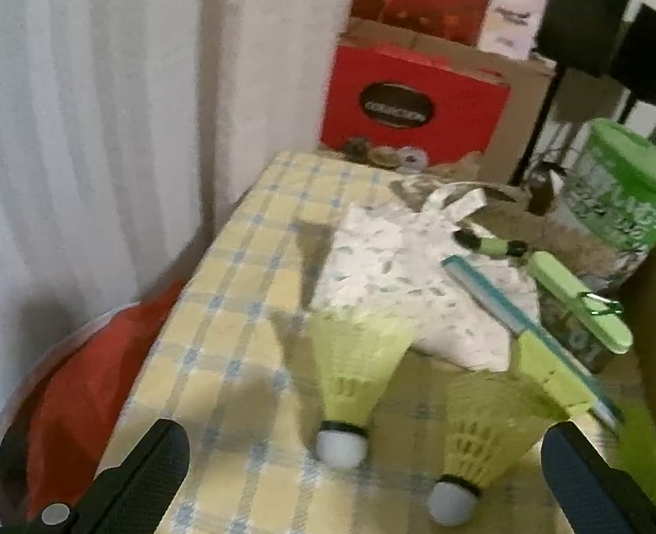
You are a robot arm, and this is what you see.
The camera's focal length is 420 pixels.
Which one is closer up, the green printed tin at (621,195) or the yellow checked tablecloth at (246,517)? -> The yellow checked tablecloth.
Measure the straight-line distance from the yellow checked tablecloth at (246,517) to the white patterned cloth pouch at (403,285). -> ~18.3 centimeters.
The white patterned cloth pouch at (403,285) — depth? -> ~29.2 centimeters.
